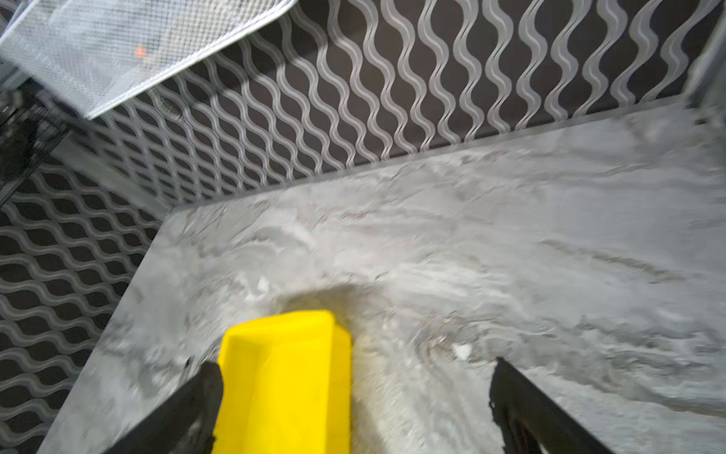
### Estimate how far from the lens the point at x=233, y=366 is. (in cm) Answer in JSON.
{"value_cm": 38}

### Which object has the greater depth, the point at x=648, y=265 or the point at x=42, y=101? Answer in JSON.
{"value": "point at x=42, y=101"}

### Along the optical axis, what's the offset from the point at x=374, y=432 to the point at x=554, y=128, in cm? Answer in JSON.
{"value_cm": 10}

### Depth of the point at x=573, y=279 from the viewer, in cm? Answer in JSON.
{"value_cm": 32}

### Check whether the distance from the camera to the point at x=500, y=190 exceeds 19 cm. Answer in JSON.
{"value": true}

